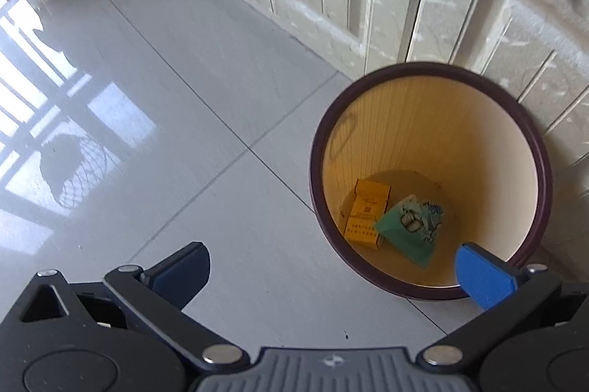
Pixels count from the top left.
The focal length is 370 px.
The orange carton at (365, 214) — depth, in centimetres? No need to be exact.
56 cm

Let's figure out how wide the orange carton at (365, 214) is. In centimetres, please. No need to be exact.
5 cm

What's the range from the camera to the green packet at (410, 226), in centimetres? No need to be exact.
53 cm

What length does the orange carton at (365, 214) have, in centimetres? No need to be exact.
10 cm

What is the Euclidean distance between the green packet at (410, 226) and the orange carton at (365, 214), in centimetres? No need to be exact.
7 cm

